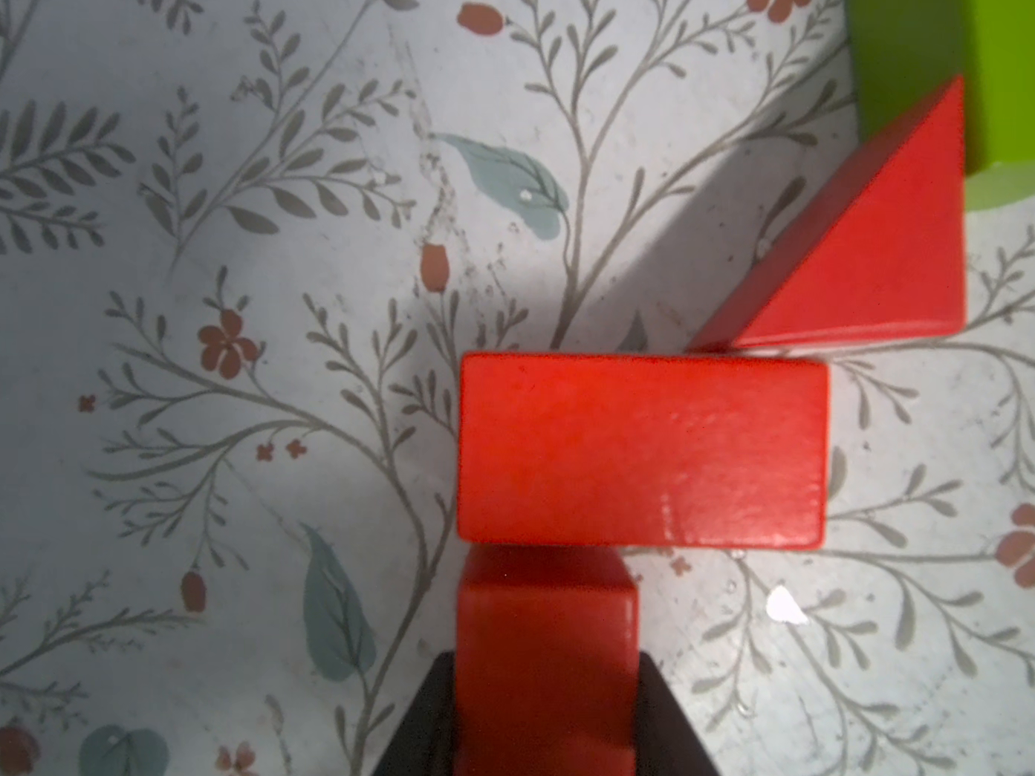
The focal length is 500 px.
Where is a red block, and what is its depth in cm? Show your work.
Position in the image: (545, 627)
Opposite edges: (455, 692), (636, 697)
Span in the image = √((636 − 455)² + (697 − 692)²) = 181 px
Actual span ≈ 2.8 cm
Distance = focal length × actual span / span in the image = 500 × 2.8 / 181 = 7.7 cm
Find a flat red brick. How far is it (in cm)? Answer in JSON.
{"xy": [642, 451], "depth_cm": 7.9}
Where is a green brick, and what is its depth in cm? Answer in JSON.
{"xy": [1032, 58], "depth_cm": 7.8}
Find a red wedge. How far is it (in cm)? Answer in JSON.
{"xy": [870, 258], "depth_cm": 8.0}
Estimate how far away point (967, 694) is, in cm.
10.9
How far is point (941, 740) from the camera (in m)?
0.110
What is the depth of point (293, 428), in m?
0.108
